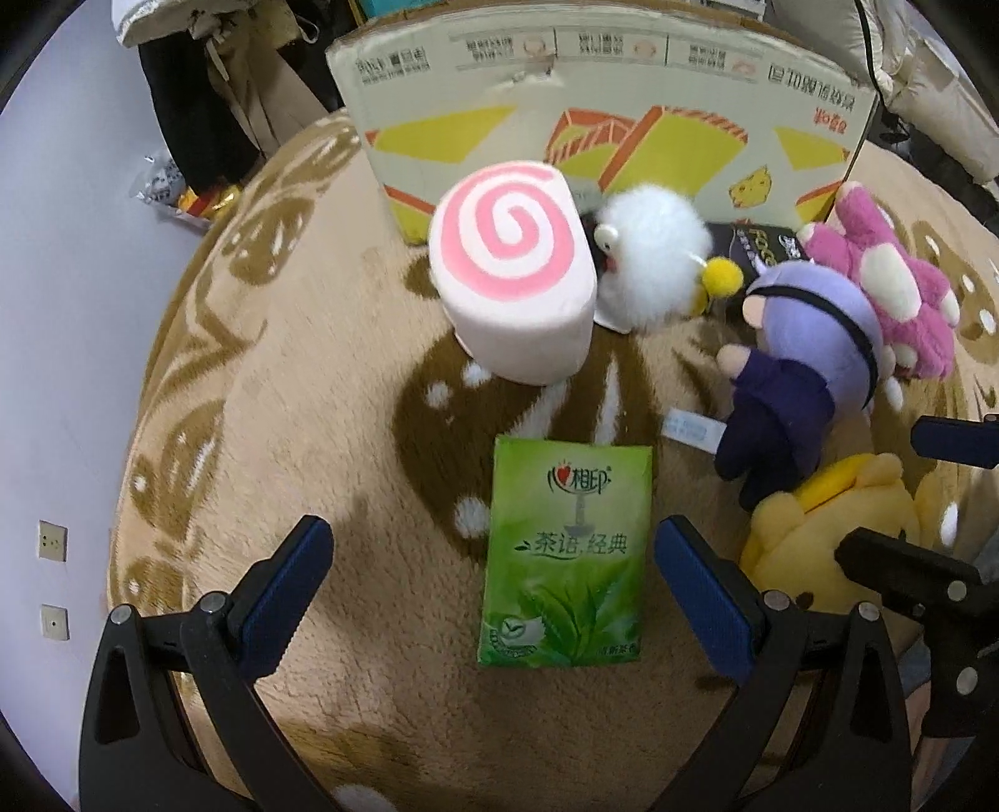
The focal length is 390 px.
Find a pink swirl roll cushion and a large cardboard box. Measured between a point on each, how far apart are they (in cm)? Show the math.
Pink swirl roll cushion: at (516, 269), depth ≈ 11.1 cm
Large cardboard box: at (600, 107), depth ≈ 11.0 cm
Difference in the image plane ≈ 8.0 cm
Depth difference = 11.1 - 11.0 = 0.1 cm
Total distance = sqrt(difference in the image plane^2 + depth difference^2) = sqrt(8.0^2 + 0.1^2) = 8.0 cm
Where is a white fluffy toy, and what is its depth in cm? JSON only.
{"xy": [653, 250], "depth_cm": 12.2}
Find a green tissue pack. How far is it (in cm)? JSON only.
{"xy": [565, 556], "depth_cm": 10.6}
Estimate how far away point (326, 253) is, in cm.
20.7
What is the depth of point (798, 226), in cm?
15.1
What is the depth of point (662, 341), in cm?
15.6
